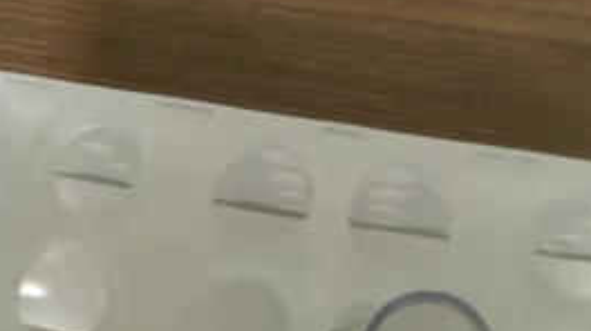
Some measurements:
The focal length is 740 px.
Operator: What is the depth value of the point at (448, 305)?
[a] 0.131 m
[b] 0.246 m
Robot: [a] 0.131 m
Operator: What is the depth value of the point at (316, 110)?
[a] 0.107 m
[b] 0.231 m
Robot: [b] 0.231 m
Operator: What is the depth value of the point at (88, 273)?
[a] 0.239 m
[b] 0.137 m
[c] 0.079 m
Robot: [b] 0.137 m
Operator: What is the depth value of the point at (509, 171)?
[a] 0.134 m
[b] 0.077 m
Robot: [a] 0.134 m
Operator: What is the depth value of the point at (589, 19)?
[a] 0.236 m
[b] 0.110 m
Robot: [a] 0.236 m
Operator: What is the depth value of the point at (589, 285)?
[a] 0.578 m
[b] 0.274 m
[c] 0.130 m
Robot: [c] 0.130 m
